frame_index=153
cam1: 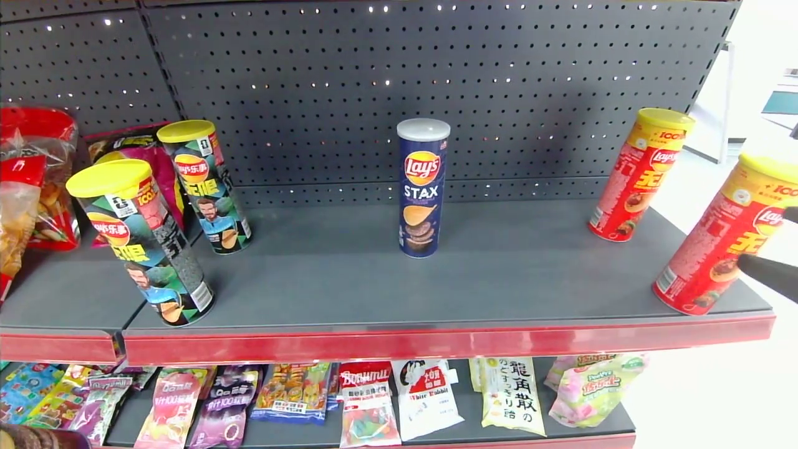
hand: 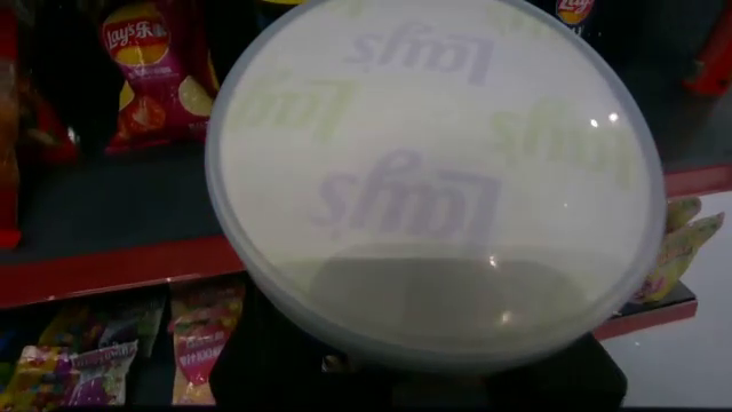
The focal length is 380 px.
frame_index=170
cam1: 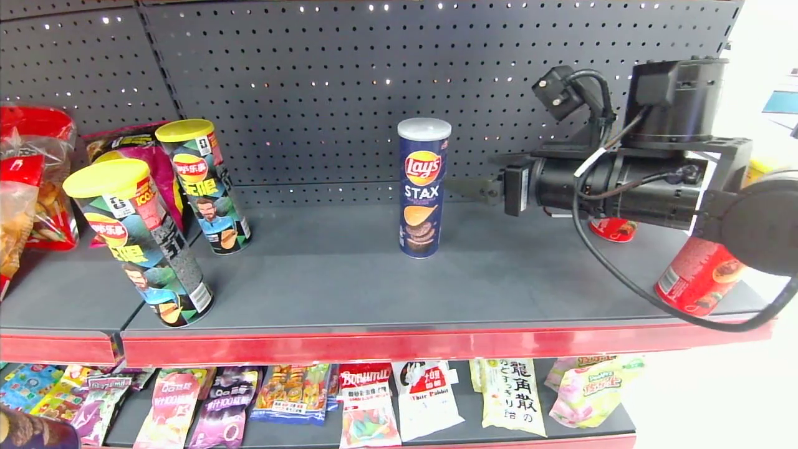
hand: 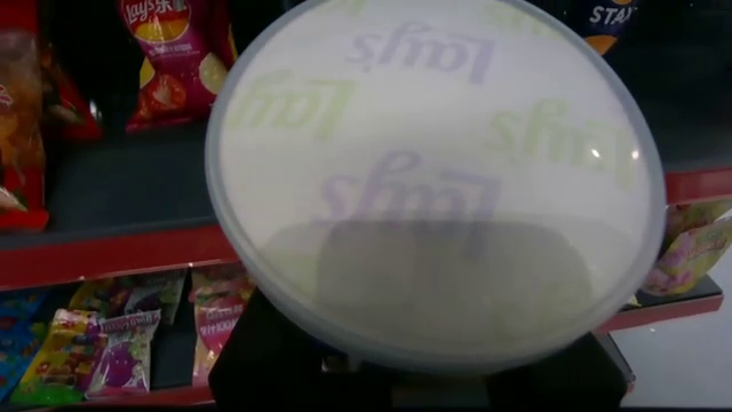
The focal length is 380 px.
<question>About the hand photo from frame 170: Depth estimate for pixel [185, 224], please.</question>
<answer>Depth: 35.7 cm.</answer>
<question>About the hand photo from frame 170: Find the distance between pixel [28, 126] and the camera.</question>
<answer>Roughly 39.2 cm from the viewpoint.</answer>
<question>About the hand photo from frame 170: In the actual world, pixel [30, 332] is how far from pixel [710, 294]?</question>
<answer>Roughly 138.8 cm in a straight line.</answer>
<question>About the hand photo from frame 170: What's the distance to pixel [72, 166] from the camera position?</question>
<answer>42.2 cm, roughly.</answer>
